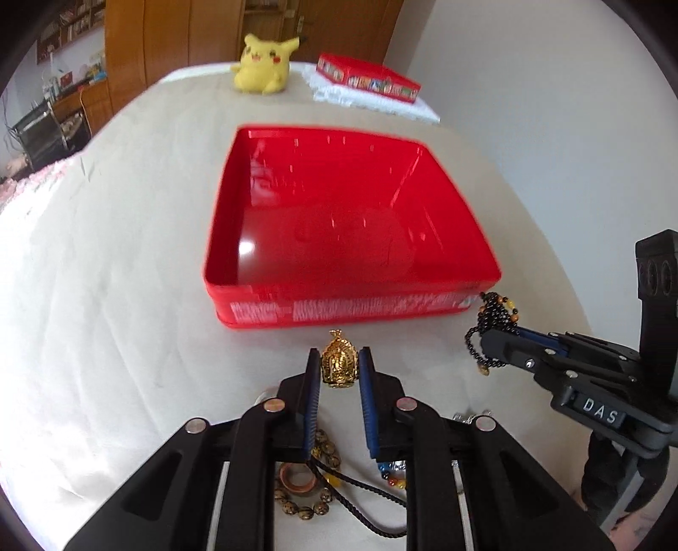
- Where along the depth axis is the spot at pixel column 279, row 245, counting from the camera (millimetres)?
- 253 millimetres
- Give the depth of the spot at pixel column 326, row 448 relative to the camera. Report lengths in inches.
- 6.4 inches
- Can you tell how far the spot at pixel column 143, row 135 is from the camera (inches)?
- 12.4 inches
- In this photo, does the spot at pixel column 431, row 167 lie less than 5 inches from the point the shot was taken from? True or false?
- False
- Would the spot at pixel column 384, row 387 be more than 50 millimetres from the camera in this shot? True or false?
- True
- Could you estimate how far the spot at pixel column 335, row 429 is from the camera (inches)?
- 7.0 inches
